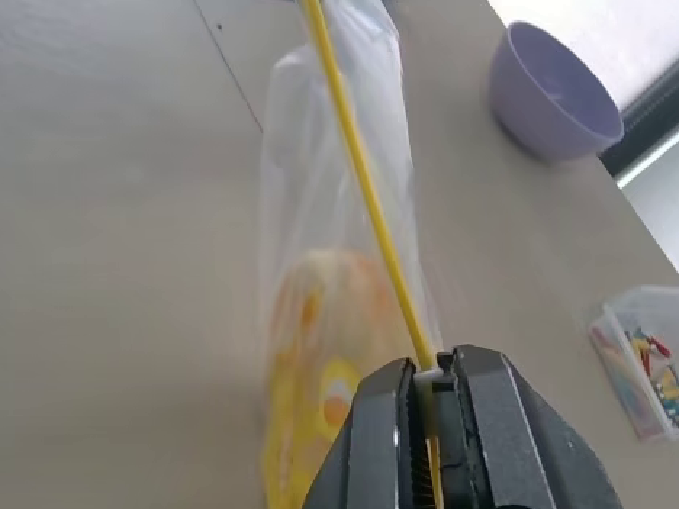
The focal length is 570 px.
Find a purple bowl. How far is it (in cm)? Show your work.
Position in the image: (549, 99)
Opposite edges: (497, 49), (600, 151)
Apparent size = sqrt((600 - 497)^2 + (151 - 49)^2) = 145 px
Real size ≈ 12.7 cm
Distance = focal length * real size / apparent size = 570 * 12.7 / 145 = 49.9 cm
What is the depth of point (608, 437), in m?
0.359
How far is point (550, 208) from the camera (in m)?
0.484
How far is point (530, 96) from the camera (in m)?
0.476
